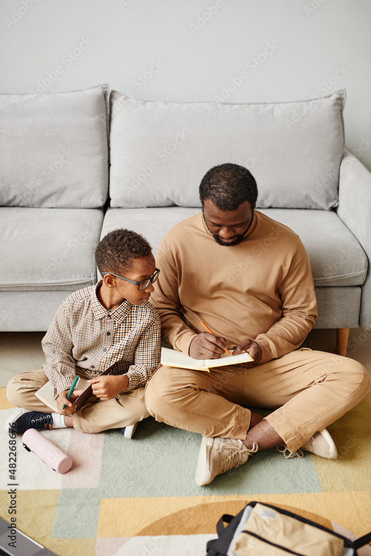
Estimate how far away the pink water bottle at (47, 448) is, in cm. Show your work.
Opposite edges: (23, 433), (69, 469)
Actual size ≈ 17.7 cm
Size in pixels = √((69 - 23)² + (469 - 433)²) = 58 px
Focal length ≈ 460 px
Depth = focal length · actual size / size in pixels = 460 · 17.7 / 58 = 140.4 cm
